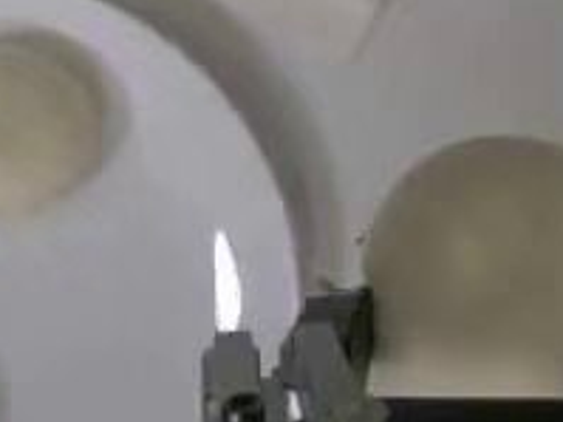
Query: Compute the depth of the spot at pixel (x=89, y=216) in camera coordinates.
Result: 49.2 centimeters.
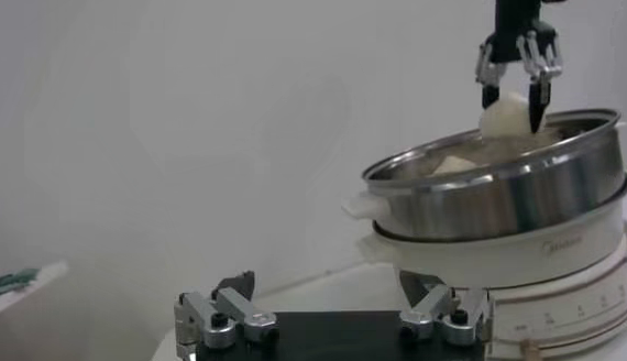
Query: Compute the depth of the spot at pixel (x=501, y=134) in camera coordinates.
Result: 51.3 centimeters.
